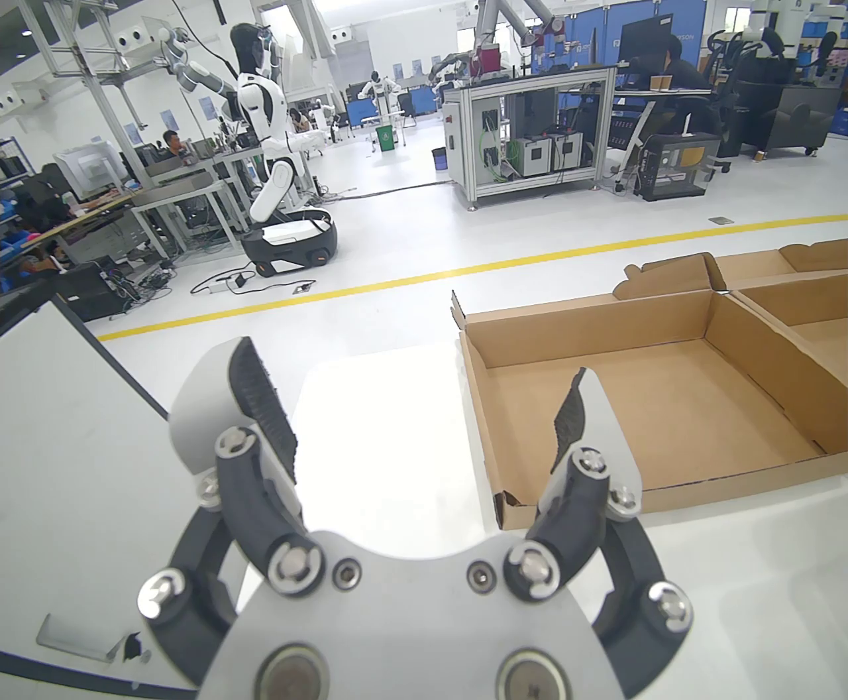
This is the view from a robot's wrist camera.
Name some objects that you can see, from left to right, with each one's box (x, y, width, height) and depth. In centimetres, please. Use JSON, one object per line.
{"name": "black computer tower", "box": [52, 262, 76, 59], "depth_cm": 245.4}
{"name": "white metal workbench", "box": [131, 180, 117, 78], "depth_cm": 290.5}
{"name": "white metal workbench", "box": [152, 146, 110, 65], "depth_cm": 289.2}
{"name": "white humanoid robot", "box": [160, 23, 177, 253], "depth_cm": 230.4}
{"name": "blue partition panel", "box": [347, 99, 31, 28], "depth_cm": 597.6}
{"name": "white humanoid robot", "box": [358, 70, 43, 47], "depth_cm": 556.2}
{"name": "green trash bin", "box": [376, 125, 19, 27], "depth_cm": 552.1}
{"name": "blue partition panel", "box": [409, 86, 28, 30], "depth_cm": 564.0}
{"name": "blue trash bin", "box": [432, 147, 16, 24], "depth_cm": 406.7}
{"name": "open cardboard box", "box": [453, 290, 395, 239], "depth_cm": 32.5}
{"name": "blue partition panel", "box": [568, 7, 36, 59], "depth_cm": 238.0}
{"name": "black computer monitor", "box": [618, 14, 55, 58], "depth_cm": 206.6}

